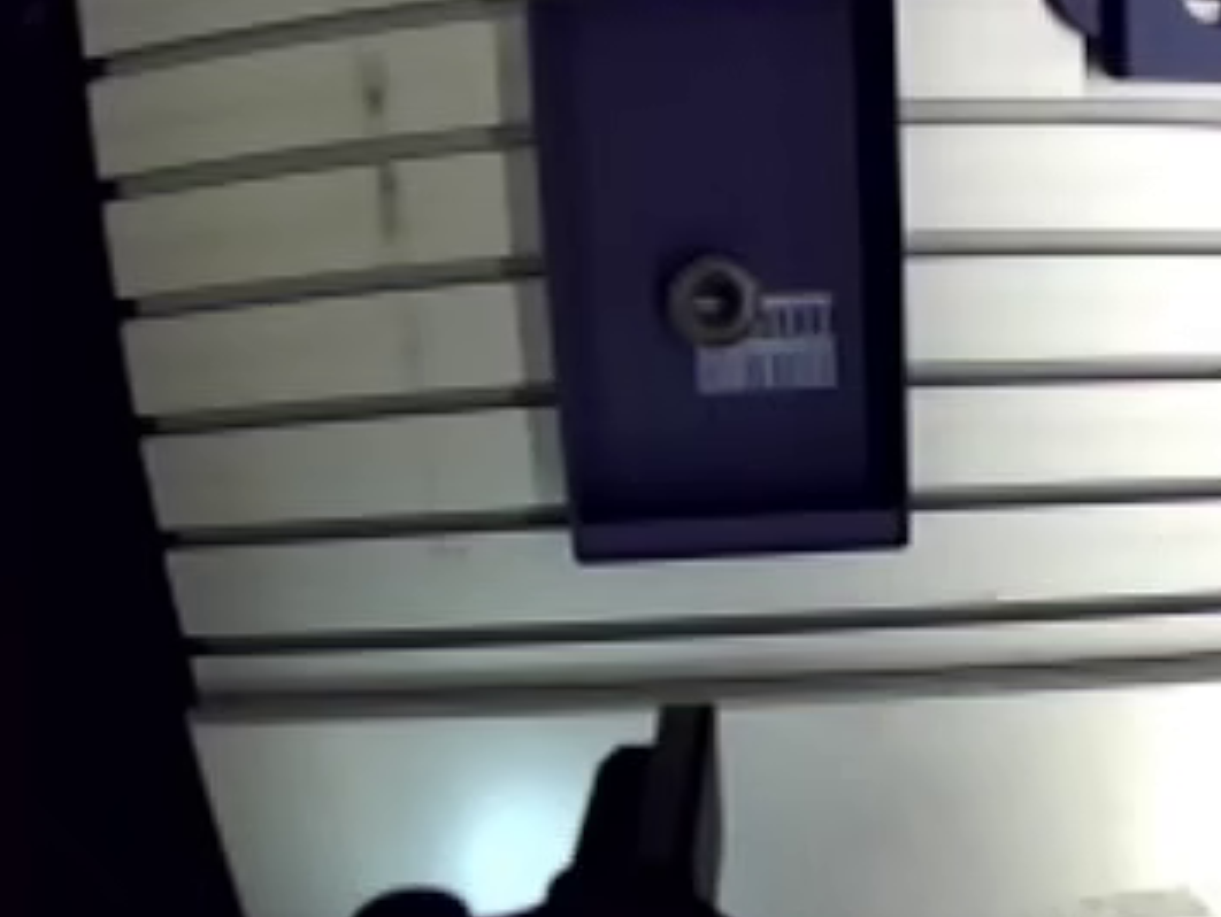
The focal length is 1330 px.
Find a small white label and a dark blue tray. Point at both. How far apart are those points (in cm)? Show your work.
Small white label: pixel (770, 346), depth: about 48.6 cm
Dark blue tray: pixel (736, 122), depth: about 45.4 cm
Offset in the image plane: about 7.8 cm
Depth offset = 48.6 - 45.4 = 3.2 cm
Distance = sqrt(offset in the image plane^2 + depth offset^2) = sqrt(7.8^2 + 3.2^2) = 8.4 cm
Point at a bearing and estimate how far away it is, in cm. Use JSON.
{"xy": [712, 291], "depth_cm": 47.4}
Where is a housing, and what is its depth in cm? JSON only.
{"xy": [1208, 43], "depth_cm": 42.7}
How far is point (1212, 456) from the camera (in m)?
0.512
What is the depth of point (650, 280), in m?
0.475
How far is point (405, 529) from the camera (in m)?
0.519
